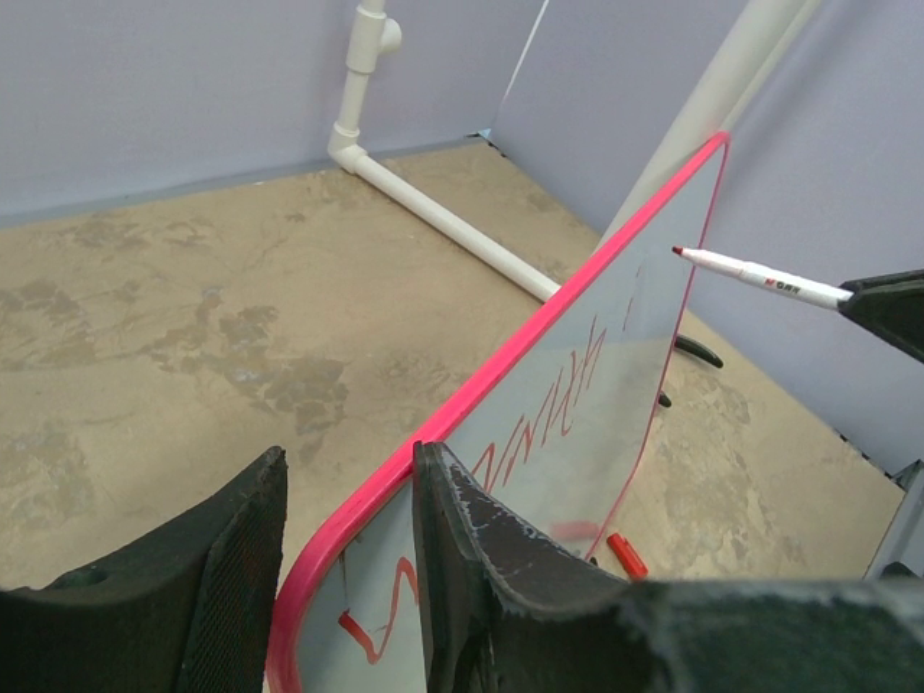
### Align with the white marker at x=758, y=275: left or right?
right

### I need the approach-axis distance from the fingertips to the white marker at x=758, y=275. Use millimetres. Roughly is fine. Don't use digits.
one hundred thirty-four millimetres

